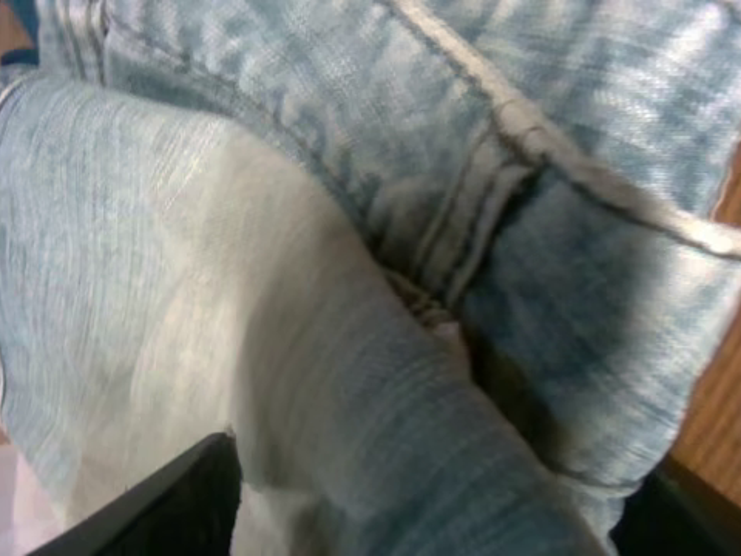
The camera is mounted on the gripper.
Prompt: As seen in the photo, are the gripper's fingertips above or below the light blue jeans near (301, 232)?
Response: below

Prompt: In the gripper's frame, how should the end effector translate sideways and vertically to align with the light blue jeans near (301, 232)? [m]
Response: left by 0.019m / up by 0.040m

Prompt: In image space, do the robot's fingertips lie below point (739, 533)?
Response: no

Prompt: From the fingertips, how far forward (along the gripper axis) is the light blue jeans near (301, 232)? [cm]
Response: 1.6cm

